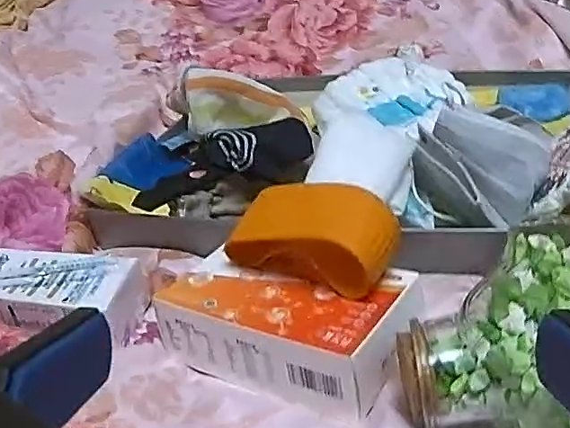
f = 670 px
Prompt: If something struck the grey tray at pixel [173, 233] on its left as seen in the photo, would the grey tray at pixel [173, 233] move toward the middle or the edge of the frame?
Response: The middle.

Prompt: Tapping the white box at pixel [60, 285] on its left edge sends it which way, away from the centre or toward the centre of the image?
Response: Toward the centre.

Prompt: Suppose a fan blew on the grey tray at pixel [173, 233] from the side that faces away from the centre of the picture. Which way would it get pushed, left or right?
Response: Right.

